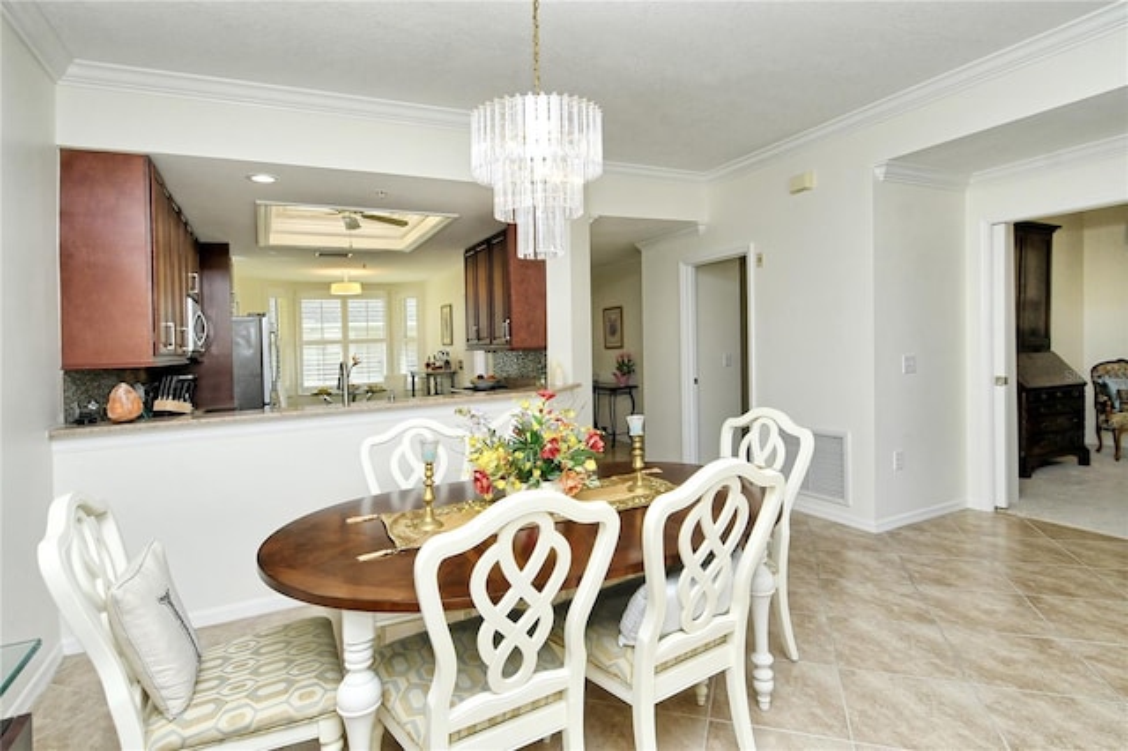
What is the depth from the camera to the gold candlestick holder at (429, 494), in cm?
194.7
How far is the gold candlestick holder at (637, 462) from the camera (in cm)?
241.8
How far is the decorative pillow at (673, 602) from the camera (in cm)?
168.3
